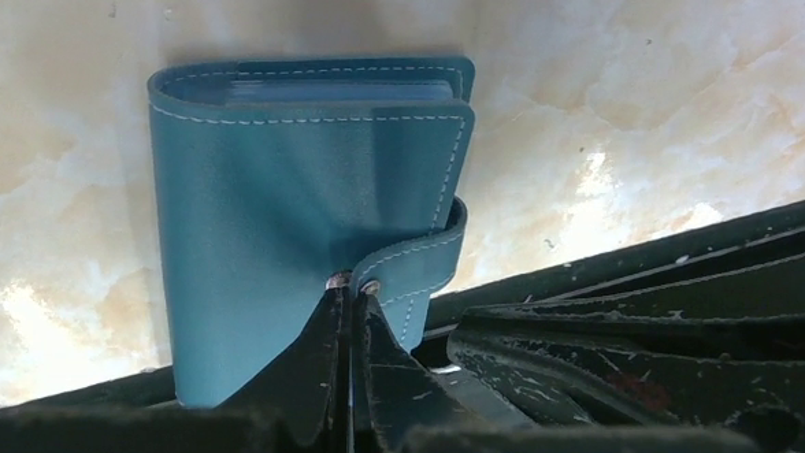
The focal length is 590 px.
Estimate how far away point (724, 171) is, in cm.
20.4
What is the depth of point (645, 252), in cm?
22.2
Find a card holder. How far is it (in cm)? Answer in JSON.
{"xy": [308, 149], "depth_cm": 12.8}
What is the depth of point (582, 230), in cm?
20.1
